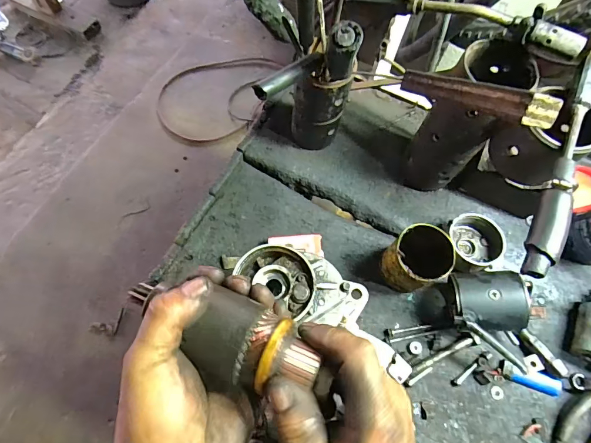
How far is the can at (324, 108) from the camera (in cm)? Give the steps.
Opposite edges: (311, 75), (311, 150)
Actual size ~ 11.6 cm
Size in pixels = 150 - 75 = 75 px
Focal length ~ 370 px
Depth = focal length * actual size / size in pixels = 370 * 11.6 / 75 = 57.2 cm
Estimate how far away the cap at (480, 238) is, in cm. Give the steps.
Opposite edges: (475, 213), (475, 271)
Actual size ~ 8.9 cm
Size in pixels = 271 - 213 = 58 px
Depth = focal length * actual size / size in pixels = 370 * 8.9 / 58 = 56.8 cm
